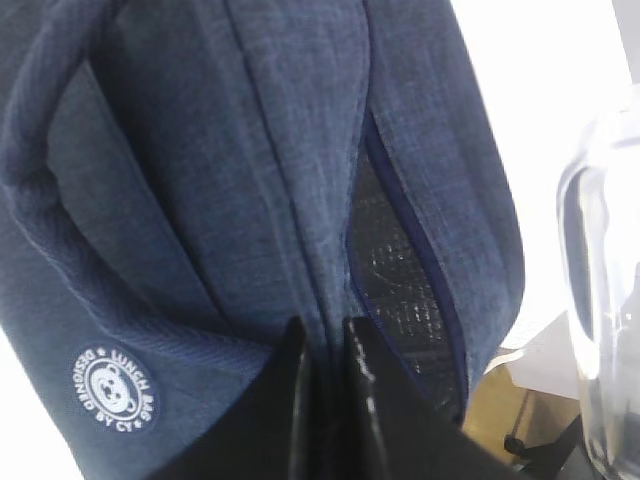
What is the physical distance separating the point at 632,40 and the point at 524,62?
284 millimetres

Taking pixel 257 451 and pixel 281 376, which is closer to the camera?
pixel 257 451

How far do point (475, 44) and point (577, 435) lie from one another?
47.7 cm

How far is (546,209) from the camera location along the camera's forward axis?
1.860 ft

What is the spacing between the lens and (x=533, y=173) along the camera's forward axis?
1.834 feet

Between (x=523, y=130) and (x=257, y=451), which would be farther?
(x=523, y=130)

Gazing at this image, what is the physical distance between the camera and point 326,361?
99 millimetres

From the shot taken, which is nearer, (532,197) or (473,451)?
(473,451)

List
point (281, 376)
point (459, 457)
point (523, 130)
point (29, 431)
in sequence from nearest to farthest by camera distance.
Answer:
point (459, 457) → point (281, 376) → point (29, 431) → point (523, 130)

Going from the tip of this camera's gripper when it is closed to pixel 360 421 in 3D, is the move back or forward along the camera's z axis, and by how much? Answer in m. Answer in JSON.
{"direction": "back", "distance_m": 0.045}

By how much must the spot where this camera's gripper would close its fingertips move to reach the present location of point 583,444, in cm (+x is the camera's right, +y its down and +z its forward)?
(31.6, 23.2, 48.1)

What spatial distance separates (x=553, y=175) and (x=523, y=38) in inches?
6.26

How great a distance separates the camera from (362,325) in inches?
4.31

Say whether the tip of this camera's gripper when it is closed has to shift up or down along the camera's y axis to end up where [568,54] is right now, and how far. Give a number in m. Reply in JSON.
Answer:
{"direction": "up", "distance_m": 0.242}

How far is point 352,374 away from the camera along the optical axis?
0.303 feet

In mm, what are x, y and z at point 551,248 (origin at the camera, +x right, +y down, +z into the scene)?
(266, 29, 570)

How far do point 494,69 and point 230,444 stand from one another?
53.5 cm

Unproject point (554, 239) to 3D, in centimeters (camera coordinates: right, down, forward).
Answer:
(27.1, 1.8, 57.3)

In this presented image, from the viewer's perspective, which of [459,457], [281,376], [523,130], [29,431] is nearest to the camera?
[459,457]

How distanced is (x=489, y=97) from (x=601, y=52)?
0.833 feet

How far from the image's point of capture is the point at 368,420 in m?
0.076

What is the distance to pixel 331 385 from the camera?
0.329 feet

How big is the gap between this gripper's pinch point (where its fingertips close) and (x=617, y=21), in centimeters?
77.3

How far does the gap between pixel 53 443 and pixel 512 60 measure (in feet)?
1.779

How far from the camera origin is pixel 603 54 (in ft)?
2.161

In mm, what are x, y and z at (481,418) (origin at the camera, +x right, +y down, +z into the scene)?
(509, 615, 1565)

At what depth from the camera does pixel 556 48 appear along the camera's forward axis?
1.943 feet
